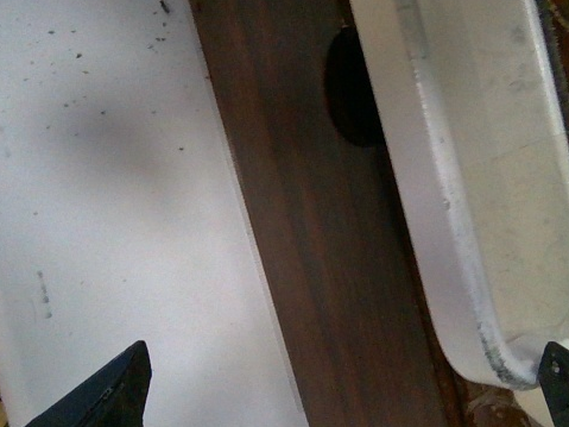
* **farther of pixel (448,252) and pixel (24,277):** Pixel (24,277)
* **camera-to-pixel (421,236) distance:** 10 cm
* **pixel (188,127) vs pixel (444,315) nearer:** Pixel (444,315)
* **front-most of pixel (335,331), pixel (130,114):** Pixel (335,331)
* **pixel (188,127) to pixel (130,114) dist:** 3 cm
